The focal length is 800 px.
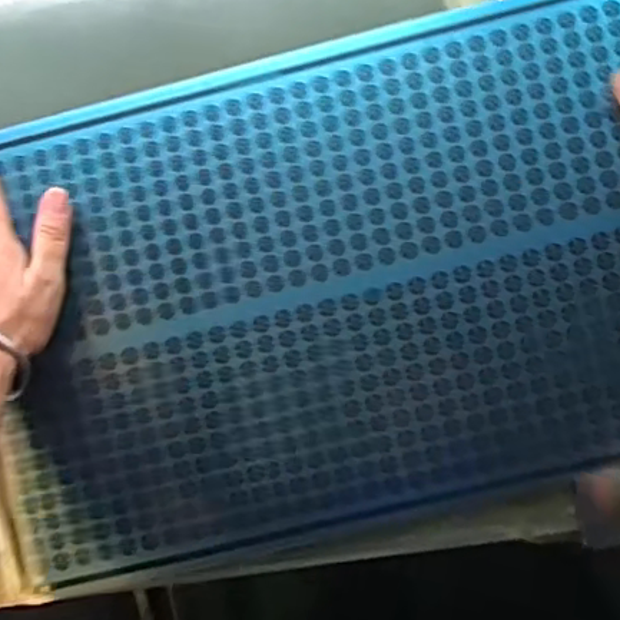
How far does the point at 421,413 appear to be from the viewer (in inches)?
19.99

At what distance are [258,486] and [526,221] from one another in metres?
0.240

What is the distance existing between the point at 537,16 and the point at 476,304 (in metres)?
0.188

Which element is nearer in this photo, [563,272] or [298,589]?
[563,272]

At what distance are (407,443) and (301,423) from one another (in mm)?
69

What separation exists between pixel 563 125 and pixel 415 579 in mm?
894

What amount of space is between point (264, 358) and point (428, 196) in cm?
14.8

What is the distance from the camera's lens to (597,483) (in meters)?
0.491

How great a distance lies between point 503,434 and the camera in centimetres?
50.0

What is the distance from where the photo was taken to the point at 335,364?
20.40 inches

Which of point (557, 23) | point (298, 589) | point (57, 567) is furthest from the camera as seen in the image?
point (298, 589)

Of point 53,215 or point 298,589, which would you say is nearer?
point 53,215

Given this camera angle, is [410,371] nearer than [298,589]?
Yes

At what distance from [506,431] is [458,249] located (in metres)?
0.118

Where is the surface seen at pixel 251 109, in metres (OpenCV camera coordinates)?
(-0.038, -0.131, 0.523)

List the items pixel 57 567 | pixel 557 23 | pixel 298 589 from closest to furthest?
1. pixel 557 23
2. pixel 57 567
3. pixel 298 589

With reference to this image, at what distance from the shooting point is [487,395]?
0.503m

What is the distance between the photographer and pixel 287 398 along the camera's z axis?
52.2 centimetres

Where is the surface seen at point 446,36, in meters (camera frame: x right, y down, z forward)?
(0.088, -0.176, 0.503)

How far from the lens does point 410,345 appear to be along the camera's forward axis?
0.508 m

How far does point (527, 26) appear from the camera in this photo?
49.6cm

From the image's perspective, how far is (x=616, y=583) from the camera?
1037 millimetres

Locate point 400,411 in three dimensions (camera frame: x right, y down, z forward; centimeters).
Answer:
(5.8, 6.4, 51.0)
